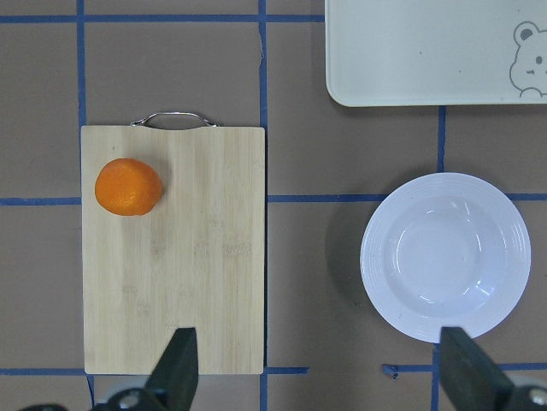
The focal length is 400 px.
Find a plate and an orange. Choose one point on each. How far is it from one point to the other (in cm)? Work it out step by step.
Plate: at (447, 254), depth ≈ 53.9 cm
Orange: at (128, 184), depth ≈ 45.9 cm
Difference in the image plane ≈ 41.4 cm
Depth difference = 53.9 − 45.9 = 8.0 cm
Distance = √(difference in the image plane² + depth difference²) = √(41.4² + 8.0²) = 42.2 cm
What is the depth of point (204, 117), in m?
0.533
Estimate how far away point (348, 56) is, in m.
0.527
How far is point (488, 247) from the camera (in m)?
0.530
